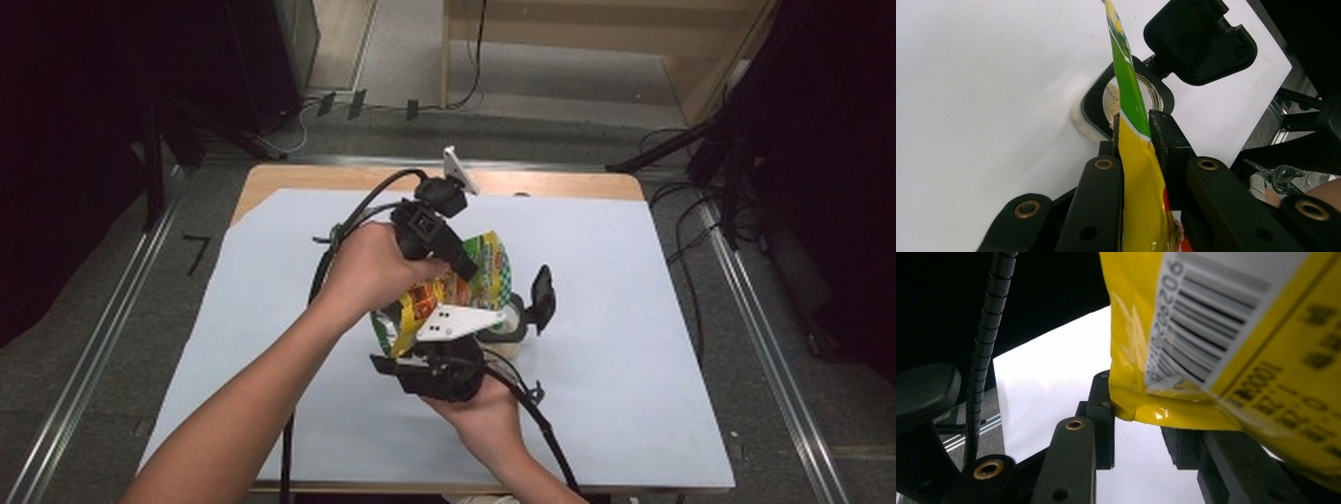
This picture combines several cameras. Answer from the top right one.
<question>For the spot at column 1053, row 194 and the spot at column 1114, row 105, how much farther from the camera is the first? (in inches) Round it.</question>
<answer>2</answer>
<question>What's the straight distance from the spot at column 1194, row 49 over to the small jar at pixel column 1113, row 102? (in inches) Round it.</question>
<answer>3</answer>
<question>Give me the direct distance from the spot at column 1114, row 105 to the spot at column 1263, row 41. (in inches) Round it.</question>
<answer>13</answer>
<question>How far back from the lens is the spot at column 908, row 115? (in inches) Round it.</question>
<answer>8</answer>
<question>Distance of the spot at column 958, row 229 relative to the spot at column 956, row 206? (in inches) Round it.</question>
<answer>1</answer>
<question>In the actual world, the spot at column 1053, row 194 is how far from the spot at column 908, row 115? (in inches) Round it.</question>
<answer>6</answer>
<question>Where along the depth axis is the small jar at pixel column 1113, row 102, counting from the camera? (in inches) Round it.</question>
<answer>8</answer>
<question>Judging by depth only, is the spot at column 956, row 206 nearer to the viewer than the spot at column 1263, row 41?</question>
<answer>yes</answer>
